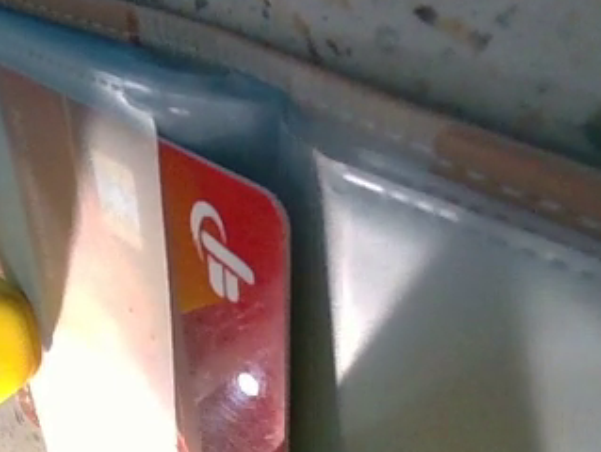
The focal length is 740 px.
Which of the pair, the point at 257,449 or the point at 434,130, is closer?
the point at 434,130

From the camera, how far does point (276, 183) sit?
7.3 centimetres

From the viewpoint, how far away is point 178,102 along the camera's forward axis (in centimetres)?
7.5

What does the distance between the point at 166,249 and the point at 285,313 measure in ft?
0.064

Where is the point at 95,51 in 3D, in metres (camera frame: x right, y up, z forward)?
(-0.024, 0.020, 0.084)

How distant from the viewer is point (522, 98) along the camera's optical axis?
0.187 feet

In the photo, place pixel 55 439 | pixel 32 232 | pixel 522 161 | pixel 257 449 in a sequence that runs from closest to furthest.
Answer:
pixel 522 161 < pixel 257 449 < pixel 32 232 < pixel 55 439

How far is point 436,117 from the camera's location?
61 mm

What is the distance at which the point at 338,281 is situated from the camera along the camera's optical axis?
0.236 feet

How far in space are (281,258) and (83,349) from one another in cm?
5.9

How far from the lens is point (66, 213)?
10.2 cm

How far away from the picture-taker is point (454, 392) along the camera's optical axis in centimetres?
6.7

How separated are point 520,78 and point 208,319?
0.147 ft

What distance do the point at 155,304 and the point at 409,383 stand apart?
37 mm

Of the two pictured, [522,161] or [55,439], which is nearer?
[522,161]

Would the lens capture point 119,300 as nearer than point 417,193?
No

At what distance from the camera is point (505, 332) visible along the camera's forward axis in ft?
0.200

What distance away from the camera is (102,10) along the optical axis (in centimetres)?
9.1

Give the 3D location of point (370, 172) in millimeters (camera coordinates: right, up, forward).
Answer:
(6, 5, 65)

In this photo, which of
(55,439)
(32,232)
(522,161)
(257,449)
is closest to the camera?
(522,161)

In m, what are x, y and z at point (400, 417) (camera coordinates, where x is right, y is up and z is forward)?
(0.010, -0.019, 0.073)

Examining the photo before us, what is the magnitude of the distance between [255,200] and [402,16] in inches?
0.84
